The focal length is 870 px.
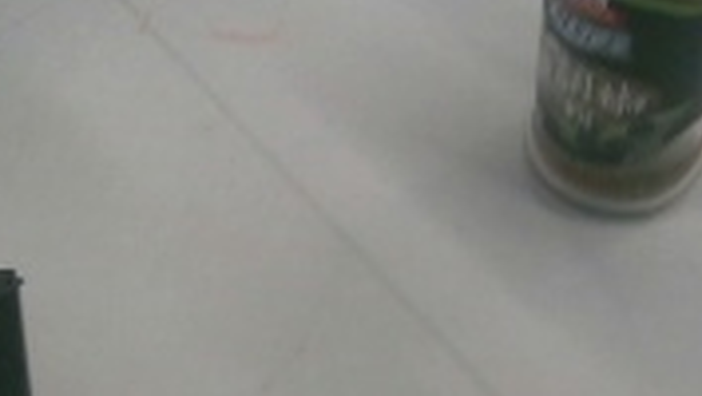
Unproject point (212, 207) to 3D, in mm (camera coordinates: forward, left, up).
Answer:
(218, 35, -3)

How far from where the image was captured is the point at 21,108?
248 millimetres

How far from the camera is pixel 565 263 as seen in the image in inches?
7.68

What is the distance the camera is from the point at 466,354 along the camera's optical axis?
0.607 feet

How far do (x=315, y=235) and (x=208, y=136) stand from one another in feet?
0.149

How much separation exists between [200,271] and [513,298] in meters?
0.074

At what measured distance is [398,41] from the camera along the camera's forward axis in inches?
9.60

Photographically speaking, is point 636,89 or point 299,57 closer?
point 636,89

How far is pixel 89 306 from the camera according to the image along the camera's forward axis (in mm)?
205

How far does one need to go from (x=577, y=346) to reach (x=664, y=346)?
1.8cm

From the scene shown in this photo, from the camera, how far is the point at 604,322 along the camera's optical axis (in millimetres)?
185

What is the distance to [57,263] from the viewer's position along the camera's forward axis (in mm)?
213

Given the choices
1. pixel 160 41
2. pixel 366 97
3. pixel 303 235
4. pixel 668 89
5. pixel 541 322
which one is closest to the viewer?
pixel 668 89

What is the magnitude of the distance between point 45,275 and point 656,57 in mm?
148

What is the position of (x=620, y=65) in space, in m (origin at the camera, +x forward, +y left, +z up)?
(0.163, -0.050, 0.024)

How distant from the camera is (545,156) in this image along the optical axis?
0.199m

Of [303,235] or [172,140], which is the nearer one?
[303,235]

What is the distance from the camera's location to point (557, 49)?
17.2 cm

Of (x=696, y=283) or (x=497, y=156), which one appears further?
(x=497, y=156)

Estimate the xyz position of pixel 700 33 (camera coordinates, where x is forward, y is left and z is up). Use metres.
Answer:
(0.155, -0.062, 0.029)

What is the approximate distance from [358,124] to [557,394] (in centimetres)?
8.8

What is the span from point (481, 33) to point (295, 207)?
74mm

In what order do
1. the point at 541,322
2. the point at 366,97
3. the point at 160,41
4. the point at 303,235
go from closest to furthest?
the point at 541,322, the point at 303,235, the point at 366,97, the point at 160,41
